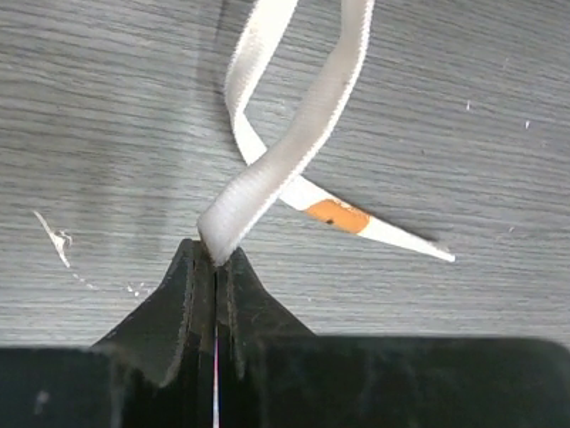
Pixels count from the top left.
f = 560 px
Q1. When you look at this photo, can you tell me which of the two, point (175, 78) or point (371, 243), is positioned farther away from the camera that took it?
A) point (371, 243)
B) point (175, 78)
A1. A

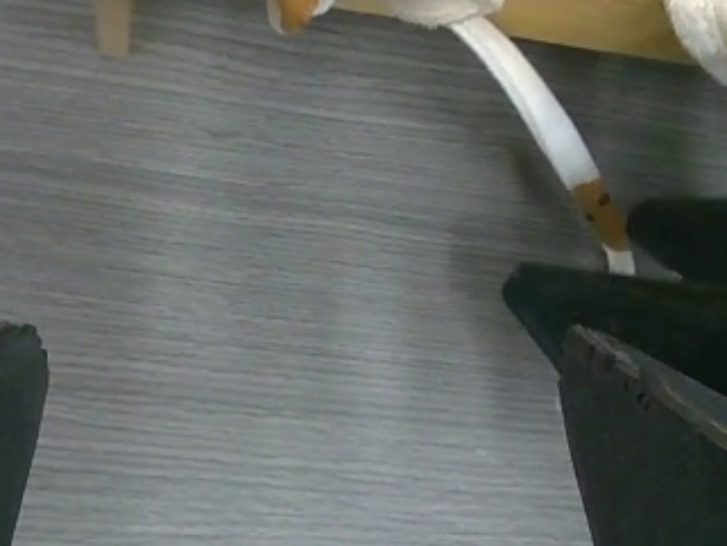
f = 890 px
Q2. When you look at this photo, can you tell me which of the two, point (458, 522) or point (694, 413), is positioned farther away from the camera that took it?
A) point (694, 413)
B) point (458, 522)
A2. B

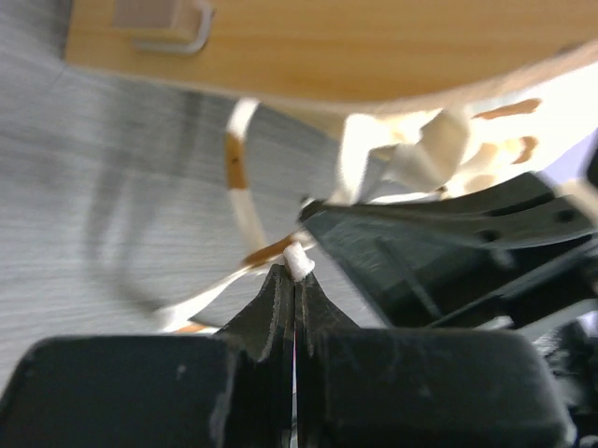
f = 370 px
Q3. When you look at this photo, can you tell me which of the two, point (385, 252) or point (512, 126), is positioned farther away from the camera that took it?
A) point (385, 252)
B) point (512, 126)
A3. B

